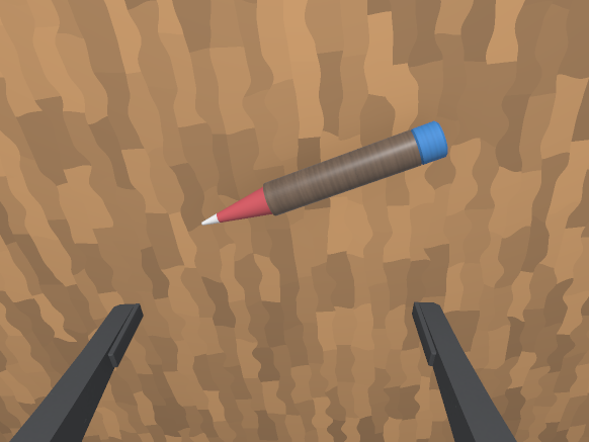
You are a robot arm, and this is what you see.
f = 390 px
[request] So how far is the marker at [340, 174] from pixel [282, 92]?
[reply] roughly 4.3 cm
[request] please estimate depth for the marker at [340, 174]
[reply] roughly 16.5 cm
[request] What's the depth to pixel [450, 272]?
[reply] roughly 20.6 cm
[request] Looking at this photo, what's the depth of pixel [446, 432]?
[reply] roughly 27.4 cm
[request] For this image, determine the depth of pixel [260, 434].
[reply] roughly 28.1 cm
